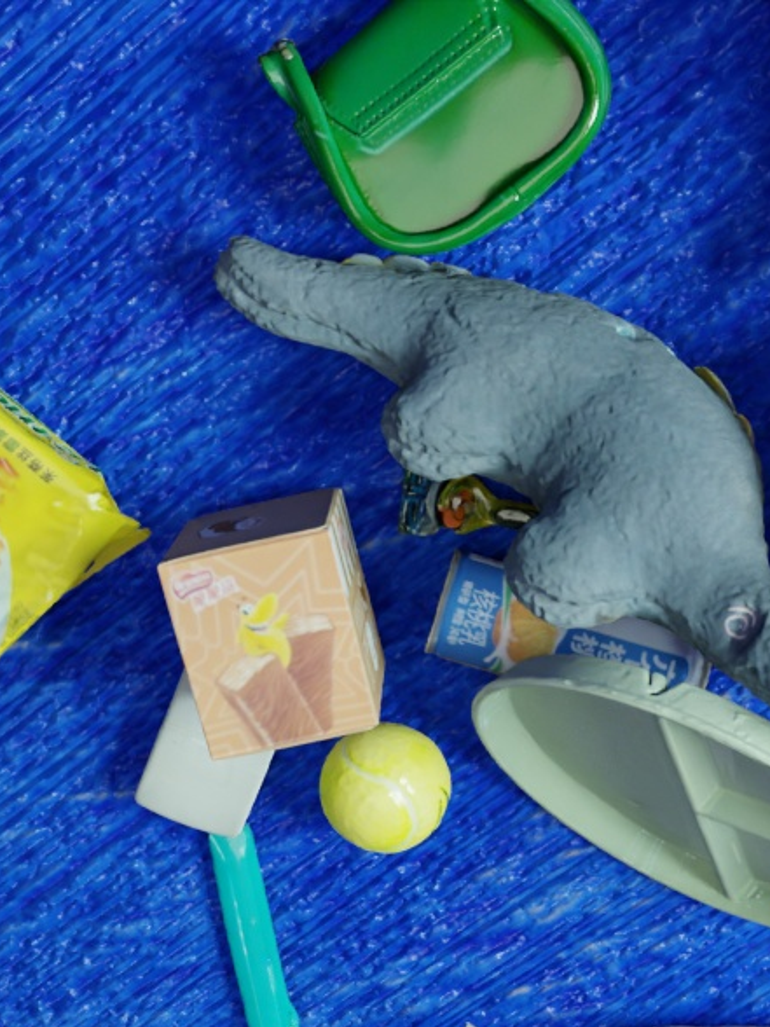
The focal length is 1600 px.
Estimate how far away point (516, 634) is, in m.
0.76
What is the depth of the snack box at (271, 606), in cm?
73.9
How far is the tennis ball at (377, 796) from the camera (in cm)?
80.5
